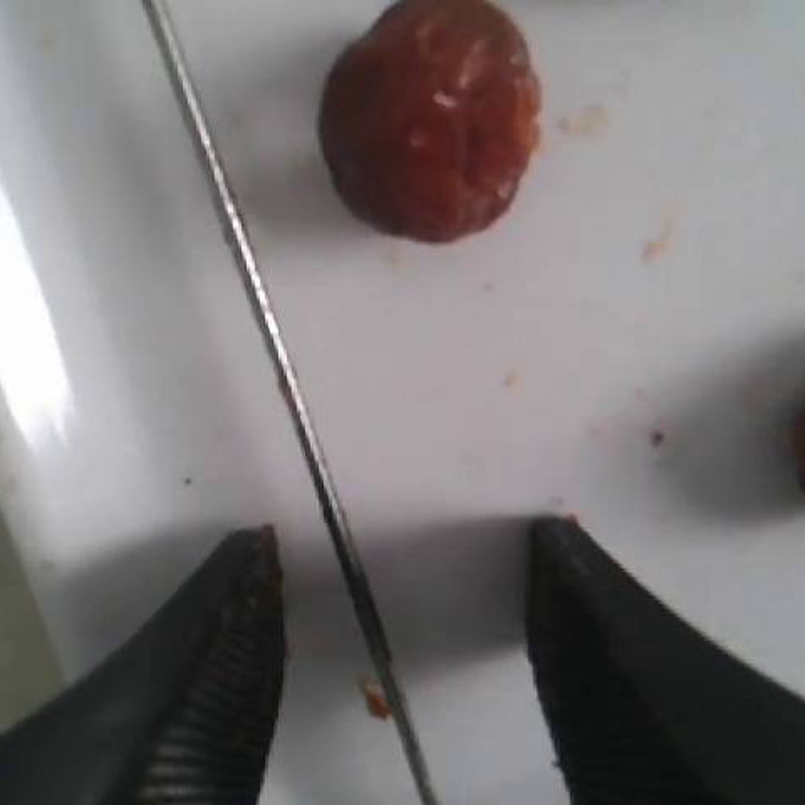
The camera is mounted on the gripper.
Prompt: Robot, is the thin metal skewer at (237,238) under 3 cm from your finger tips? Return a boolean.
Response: false

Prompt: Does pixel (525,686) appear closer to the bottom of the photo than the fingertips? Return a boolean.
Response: true

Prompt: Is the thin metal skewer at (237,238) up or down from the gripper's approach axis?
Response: up

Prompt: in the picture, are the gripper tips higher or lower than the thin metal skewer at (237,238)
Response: lower

